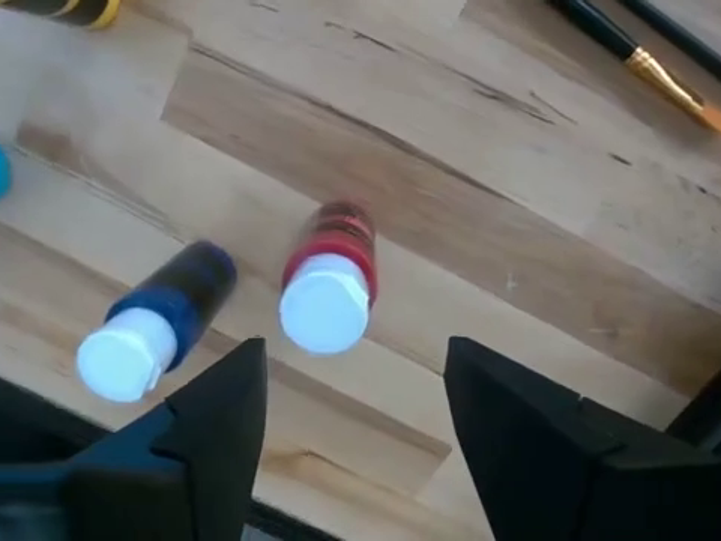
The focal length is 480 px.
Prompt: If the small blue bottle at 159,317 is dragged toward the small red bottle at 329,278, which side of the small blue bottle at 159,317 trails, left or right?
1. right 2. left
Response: 2. left

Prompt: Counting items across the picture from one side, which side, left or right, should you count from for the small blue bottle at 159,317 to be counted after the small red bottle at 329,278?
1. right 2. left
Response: 1. right

